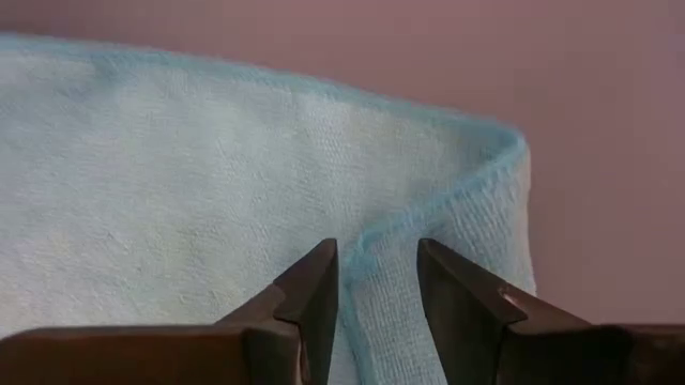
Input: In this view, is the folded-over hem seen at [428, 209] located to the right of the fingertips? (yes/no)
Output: yes
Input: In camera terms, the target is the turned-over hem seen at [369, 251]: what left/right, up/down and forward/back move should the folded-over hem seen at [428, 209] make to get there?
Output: 2.0 centimeters left, 1.5 centimeters down and 0.3 centimeters forward
